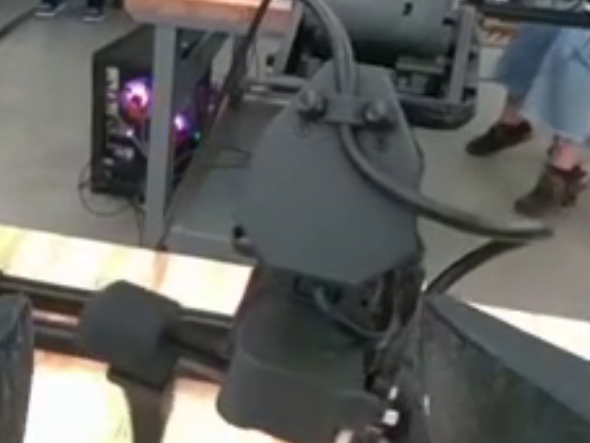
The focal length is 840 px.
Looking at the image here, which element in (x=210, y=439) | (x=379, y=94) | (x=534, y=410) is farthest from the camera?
(x=210, y=439)

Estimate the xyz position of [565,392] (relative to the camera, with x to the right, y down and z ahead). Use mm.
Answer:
(24, 16, 83)

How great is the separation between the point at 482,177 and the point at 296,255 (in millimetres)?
3131

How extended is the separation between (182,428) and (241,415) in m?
0.34

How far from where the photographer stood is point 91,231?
254.2 cm

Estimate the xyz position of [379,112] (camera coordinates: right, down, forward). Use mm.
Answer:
(28, -38, 296)

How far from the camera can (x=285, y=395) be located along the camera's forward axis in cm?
32.5

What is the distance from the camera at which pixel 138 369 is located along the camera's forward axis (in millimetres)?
372

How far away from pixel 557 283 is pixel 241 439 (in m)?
2.17

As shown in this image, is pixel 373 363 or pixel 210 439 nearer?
pixel 373 363

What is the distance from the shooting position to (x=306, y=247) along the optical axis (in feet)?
0.98

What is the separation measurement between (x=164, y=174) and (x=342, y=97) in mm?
1848

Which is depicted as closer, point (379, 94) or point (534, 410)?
point (534, 410)

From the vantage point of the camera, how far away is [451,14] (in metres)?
0.37

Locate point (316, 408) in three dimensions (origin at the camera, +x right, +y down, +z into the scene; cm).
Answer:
(0.7, 7.0, 32.6)

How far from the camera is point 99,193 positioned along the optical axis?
2.69 m

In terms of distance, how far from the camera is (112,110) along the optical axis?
8.377 feet

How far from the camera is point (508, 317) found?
0.87 metres

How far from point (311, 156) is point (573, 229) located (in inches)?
112.11

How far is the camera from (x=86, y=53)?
403.8cm

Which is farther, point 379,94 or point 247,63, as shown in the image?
point 247,63

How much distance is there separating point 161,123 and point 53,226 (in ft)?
2.29

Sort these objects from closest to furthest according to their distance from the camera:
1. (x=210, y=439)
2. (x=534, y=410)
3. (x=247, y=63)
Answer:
(x=534, y=410) < (x=210, y=439) < (x=247, y=63)
